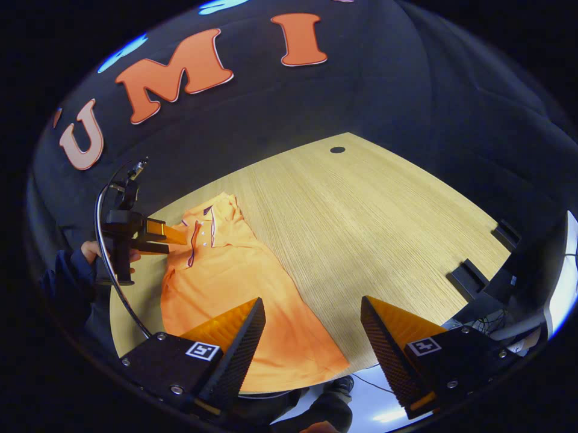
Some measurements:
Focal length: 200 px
### What distance separates the shirt at 227,288 from the camera? Measure in m. A rough figure will do.
0.32 m

### What distance separates the table at 371,228 from the camera? Measure in m. A rough figure will do.
0.34 m

### What distance separates the spot at pixel 251,326 from the camera? Measure in m. A rough figure will do.
0.10 m

### What distance separates the spot at pixel 199,238 from the camera? Measure in m. A rough figure will do.
0.44 m

### What distance separates the spot at pixel 299,185 from the camera? Measure in m. A rough figure will do.
0.51 m

### What distance separates the spot at pixel 316,79 from the camera? Measure in m. A rough figure will do.
0.50 m

